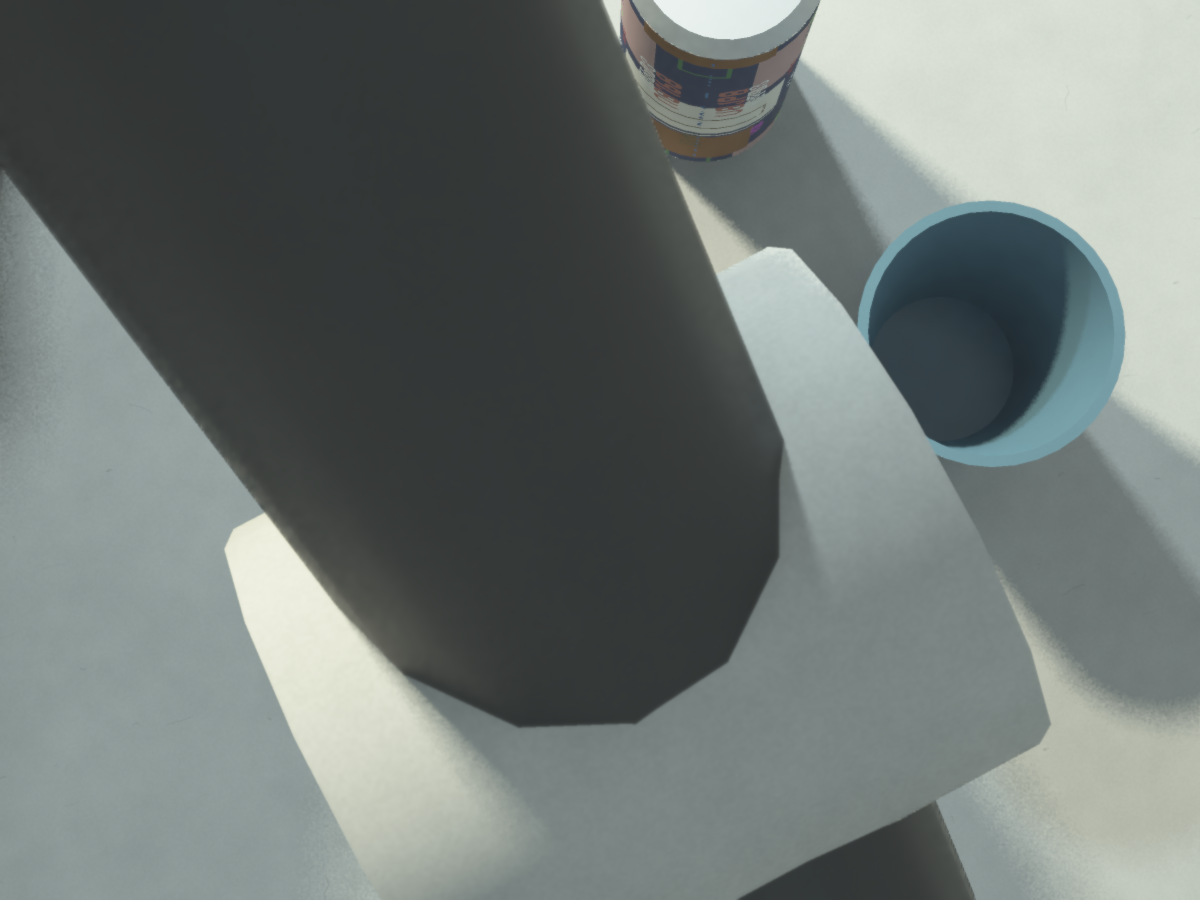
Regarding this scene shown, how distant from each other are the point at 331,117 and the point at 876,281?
42.2 cm

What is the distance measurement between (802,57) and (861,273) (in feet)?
0.234

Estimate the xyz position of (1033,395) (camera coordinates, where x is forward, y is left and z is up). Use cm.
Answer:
(64.6, -13.0, 1.6)

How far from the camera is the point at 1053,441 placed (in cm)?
58.6

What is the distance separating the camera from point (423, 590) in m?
0.231

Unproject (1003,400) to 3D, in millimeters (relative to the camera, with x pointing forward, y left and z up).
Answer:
(672, -126, 15)

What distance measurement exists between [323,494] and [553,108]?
0.050 m

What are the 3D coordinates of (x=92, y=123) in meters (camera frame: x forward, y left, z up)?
(0.176, 0.041, 0.027)

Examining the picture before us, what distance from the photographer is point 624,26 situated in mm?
594

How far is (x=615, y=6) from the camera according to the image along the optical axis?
0.686m

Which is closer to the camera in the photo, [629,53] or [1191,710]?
[629,53]

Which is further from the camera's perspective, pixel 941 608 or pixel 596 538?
pixel 941 608

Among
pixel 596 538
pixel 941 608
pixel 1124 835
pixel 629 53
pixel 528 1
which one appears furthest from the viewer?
pixel 1124 835

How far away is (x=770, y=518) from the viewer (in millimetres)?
253

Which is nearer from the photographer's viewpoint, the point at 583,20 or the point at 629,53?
the point at 583,20

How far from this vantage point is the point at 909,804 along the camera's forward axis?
0.278 meters

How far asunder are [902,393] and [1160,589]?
0.101m

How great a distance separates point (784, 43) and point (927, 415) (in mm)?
160

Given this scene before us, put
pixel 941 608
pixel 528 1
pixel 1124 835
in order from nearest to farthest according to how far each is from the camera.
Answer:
pixel 528 1 < pixel 941 608 < pixel 1124 835

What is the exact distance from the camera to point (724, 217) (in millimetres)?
681

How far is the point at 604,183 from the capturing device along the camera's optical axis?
0.205m

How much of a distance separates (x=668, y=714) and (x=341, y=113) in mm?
101

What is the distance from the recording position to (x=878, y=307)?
0.628 m
